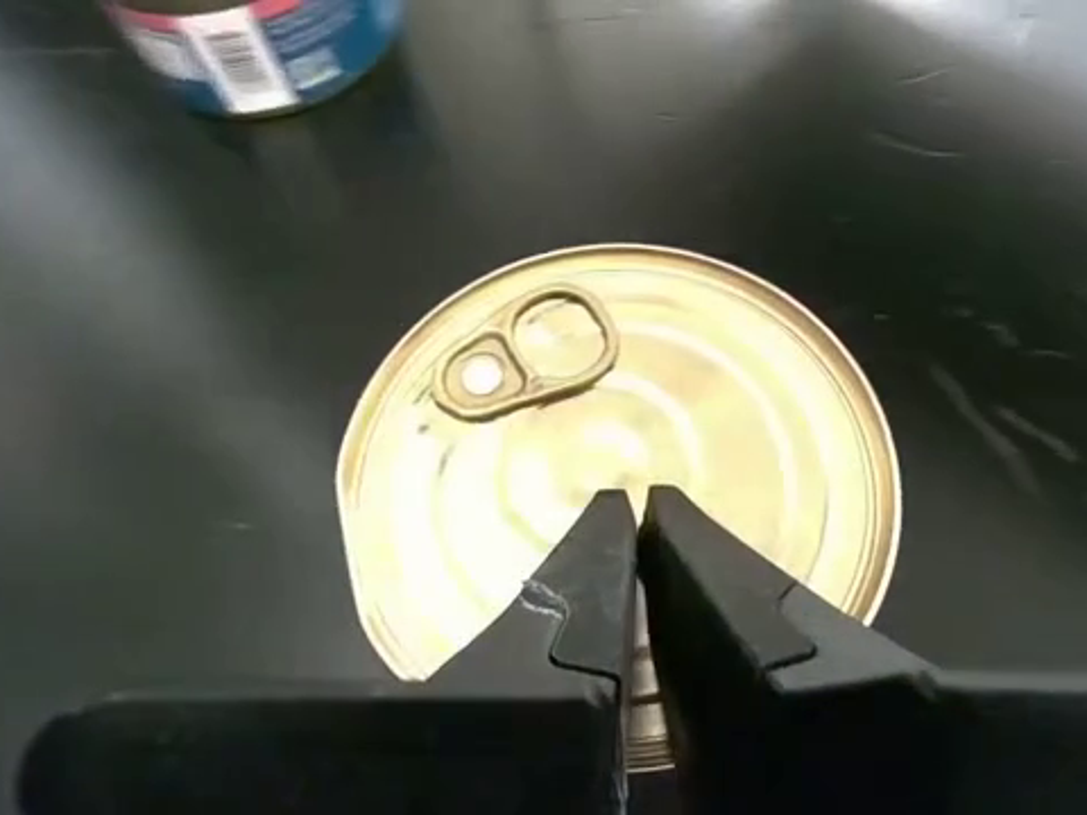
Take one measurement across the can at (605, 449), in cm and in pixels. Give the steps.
Physical span ≈ 9.8 cm
Opposite edges: (335, 484), (881, 414)
Span in the image = √((881 − 335)² + (484 − 414)²) = 550 px
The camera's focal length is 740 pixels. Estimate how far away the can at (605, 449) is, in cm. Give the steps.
Distance = focal length × physical span ÷ span in the image = 740 × 9.8 ÷ 550 = 13.2 cm
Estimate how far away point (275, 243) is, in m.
0.202
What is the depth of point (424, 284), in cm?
19.0
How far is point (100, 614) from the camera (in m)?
0.155
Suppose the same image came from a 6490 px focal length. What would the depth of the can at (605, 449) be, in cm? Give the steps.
Distance = focal length × physical span ÷ span in the image = 6490 × 9.8 ÷ 550 = 115.6 cm
